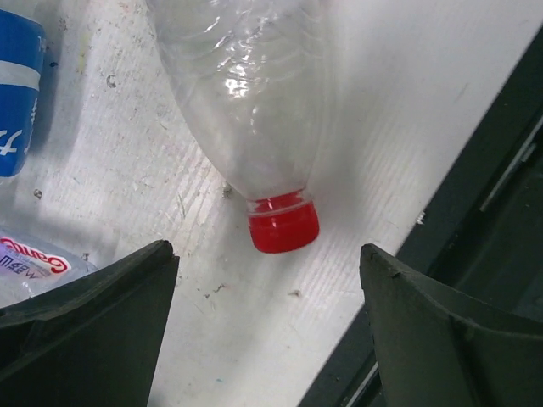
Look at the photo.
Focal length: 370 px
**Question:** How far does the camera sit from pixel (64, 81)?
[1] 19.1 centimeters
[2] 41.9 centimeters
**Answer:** [1] 19.1 centimeters

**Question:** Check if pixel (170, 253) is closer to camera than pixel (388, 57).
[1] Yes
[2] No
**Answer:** [1] Yes

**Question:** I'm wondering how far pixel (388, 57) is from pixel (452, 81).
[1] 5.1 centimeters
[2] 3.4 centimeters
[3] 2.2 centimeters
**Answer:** [2] 3.4 centimeters

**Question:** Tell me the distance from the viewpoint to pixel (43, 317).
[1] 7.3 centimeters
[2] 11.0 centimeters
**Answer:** [1] 7.3 centimeters

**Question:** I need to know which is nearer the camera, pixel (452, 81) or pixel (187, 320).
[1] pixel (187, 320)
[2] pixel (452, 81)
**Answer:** [2] pixel (452, 81)

